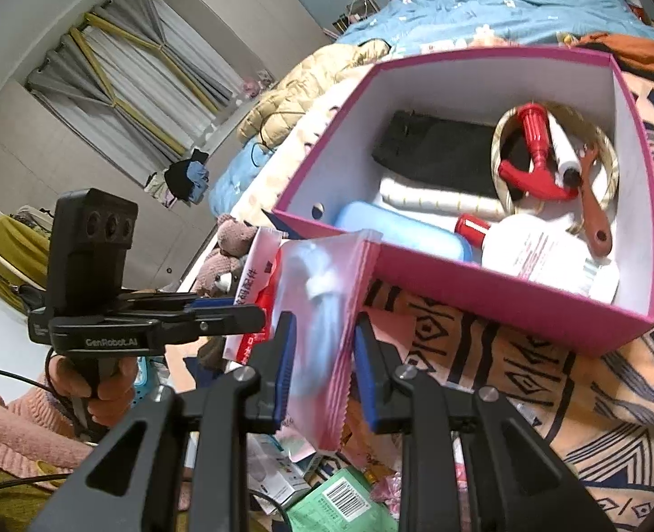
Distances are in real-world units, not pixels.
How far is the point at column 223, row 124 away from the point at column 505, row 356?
2.55 metres
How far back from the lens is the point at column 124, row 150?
Roughly 1.62 metres from the viewpoint.
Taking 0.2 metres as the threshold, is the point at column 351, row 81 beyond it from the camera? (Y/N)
Y
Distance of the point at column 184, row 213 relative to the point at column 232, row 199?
Looks like 1.25 metres.
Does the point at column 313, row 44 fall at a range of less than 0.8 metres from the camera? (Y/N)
N
